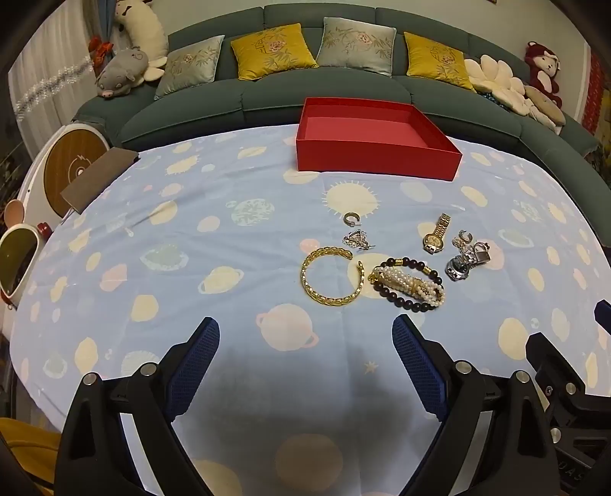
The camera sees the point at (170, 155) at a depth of 15.8 in.
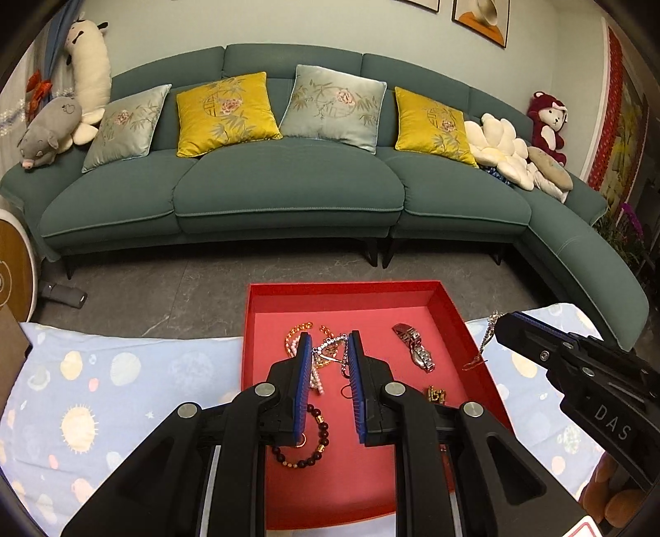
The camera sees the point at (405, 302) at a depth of 13.0 in.
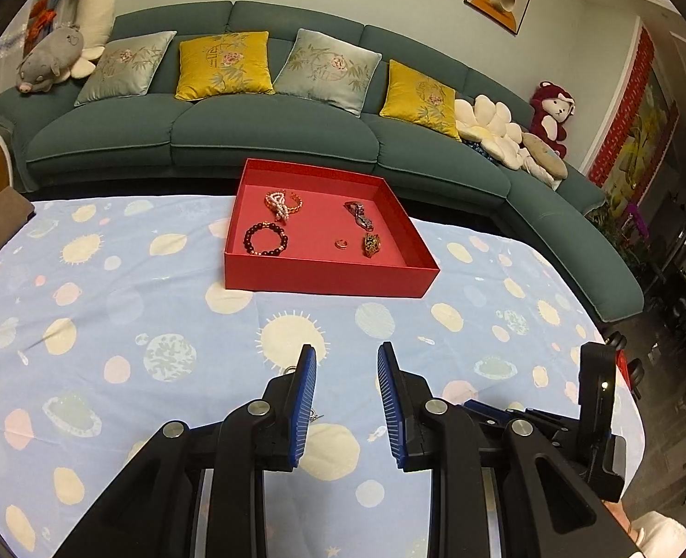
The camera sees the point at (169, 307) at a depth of 9.8 in.
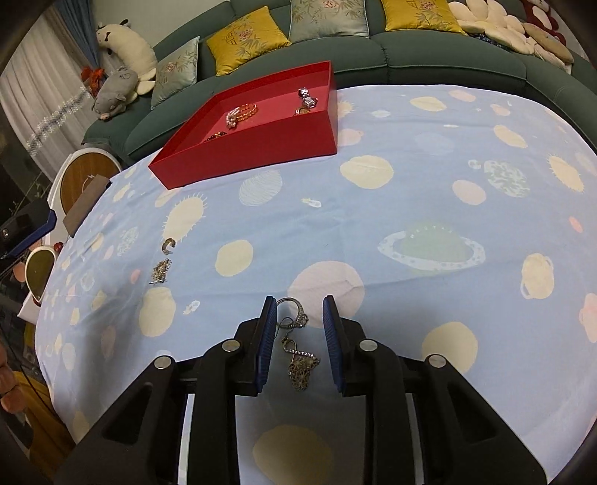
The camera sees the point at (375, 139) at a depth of 8.3 in.
